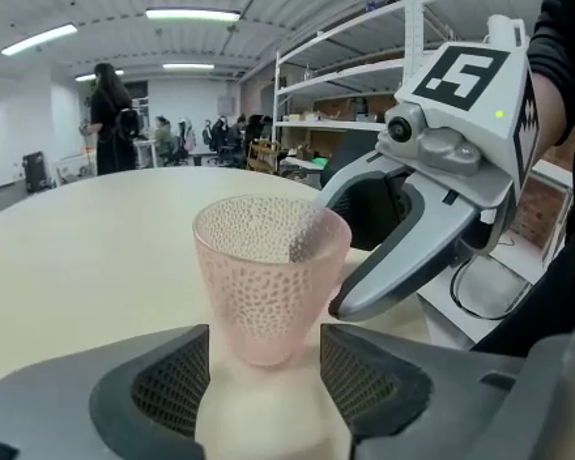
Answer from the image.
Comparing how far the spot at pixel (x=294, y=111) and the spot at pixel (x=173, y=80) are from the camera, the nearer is the spot at pixel (x=294, y=111).
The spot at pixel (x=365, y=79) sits 139 centimeters from the camera.
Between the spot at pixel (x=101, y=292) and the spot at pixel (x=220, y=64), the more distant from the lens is the spot at pixel (x=220, y=64).
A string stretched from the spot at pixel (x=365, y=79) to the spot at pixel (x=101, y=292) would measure 203 centimeters.
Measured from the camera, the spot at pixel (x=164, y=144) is 338 centimeters away.
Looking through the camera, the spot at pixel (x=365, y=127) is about 136 centimeters away.
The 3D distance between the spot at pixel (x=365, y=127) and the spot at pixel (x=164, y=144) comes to 382 centimeters.
